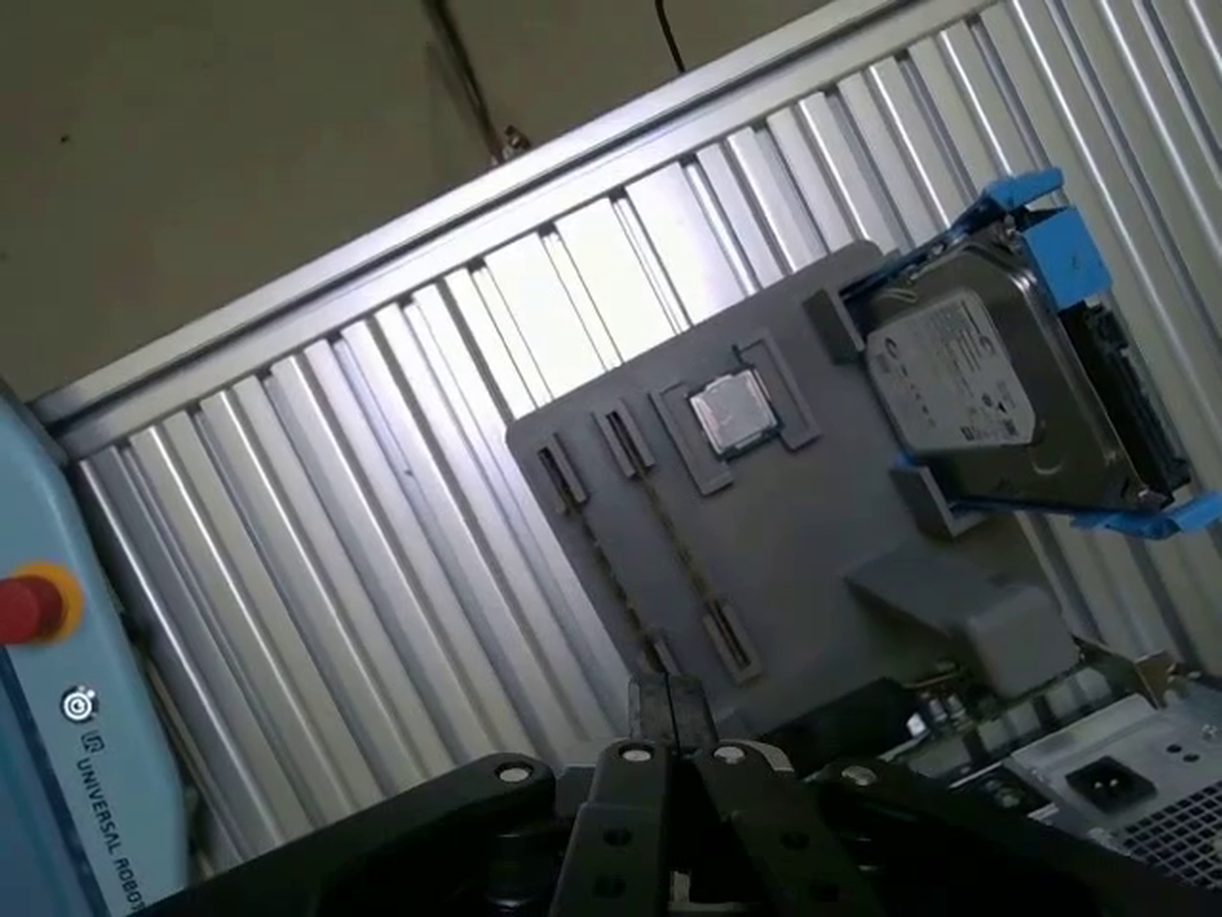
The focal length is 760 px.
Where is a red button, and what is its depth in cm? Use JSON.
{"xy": [31, 602], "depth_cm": 31.7}
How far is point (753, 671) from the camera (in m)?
0.352
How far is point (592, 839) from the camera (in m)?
0.086
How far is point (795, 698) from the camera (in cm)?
37.2
